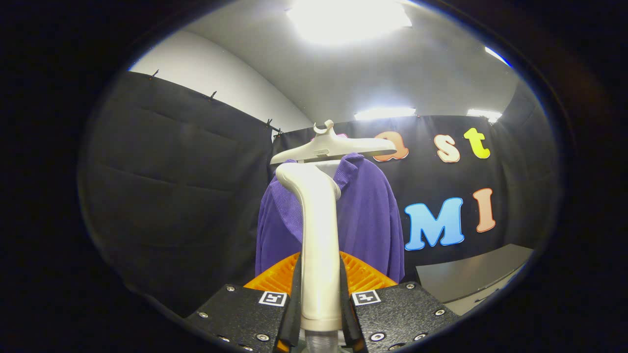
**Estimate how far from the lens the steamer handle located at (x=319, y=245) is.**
4 inches from the camera.

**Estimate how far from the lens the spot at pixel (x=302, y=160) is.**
18 inches from the camera.

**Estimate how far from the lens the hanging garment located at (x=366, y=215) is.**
12 inches from the camera.

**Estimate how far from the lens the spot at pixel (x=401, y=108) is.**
96 inches from the camera.

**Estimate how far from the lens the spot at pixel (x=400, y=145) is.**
36 inches from the camera.

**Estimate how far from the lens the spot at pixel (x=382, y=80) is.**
72 inches from the camera.

